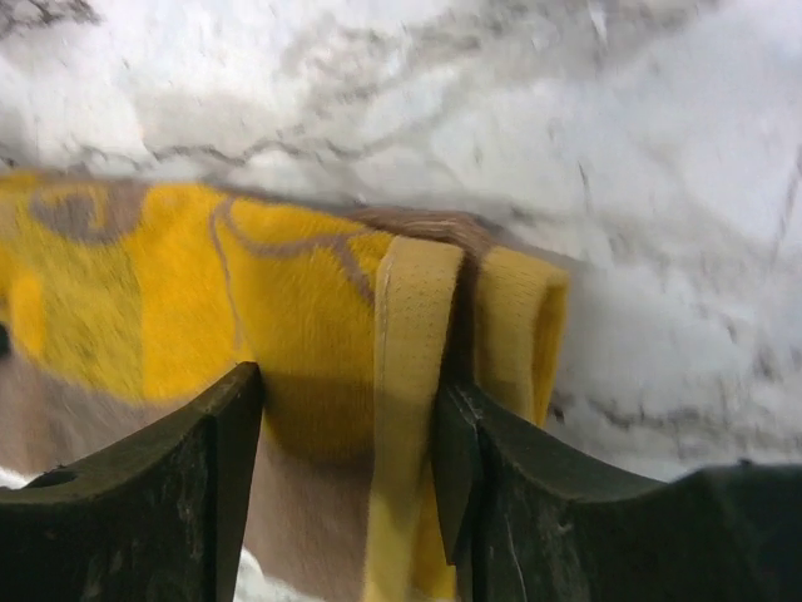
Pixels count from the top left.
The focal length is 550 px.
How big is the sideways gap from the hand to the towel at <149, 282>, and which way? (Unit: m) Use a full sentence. The left-right offset of the towel at <149, 282> with respect to the end effector is 0.064 m to the left.
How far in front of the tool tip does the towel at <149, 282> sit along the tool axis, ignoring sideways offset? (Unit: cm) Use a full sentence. The gripper's remaining advance to be level with the towel at <149, 282> is 3.7 cm.
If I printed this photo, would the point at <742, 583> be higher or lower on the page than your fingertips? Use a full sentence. The point at <742, 583> is lower in the photo.
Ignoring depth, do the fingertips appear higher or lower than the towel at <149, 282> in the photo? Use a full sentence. The fingertips are lower in the photo.
